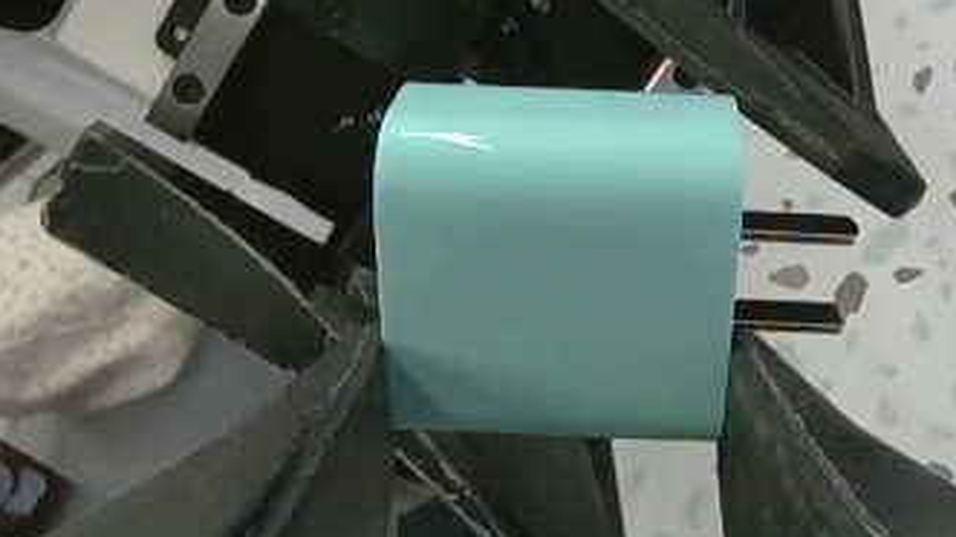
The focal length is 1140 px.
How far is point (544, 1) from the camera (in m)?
0.214
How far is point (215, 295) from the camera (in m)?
0.194
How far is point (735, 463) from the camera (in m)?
0.126
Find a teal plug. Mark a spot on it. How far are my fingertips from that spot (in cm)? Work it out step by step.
Where the fingertips would meet: pixel (557, 356), depth ≈ 14.9 cm
Teal plug: pixel (553, 261), depth ≈ 12.9 cm
Ahead = object depth - fingertip depth = 12.9 - 14.9 = -2.0 cm
Right of the fingertips ≈ 0.0 cm
Down from the fingertips ≈ -1.3 cm
Distance = √(ahead² + right² + down²) = √((-2.0)² + 0.0² + (-1.3)²) = 2.4 cm
